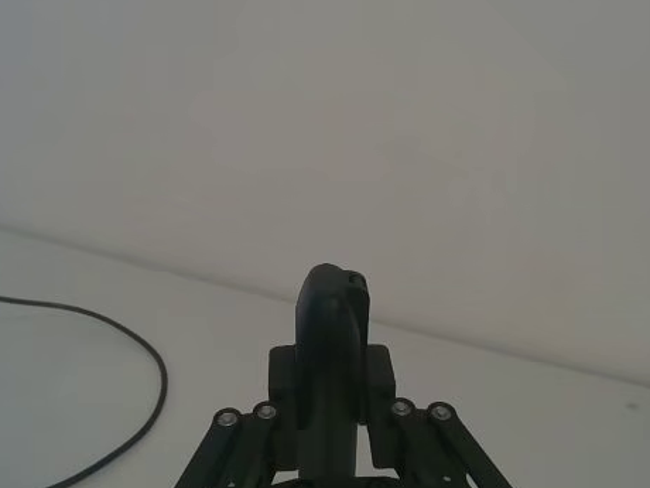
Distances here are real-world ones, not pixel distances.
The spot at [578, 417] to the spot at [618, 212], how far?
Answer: 151mm
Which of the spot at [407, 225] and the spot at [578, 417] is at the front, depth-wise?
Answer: the spot at [578, 417]
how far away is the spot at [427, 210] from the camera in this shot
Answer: 459mm
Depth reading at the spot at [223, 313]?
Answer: 498mm
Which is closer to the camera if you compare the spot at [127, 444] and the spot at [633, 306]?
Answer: the spot at [127, 444]
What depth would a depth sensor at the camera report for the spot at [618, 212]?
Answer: 409mm
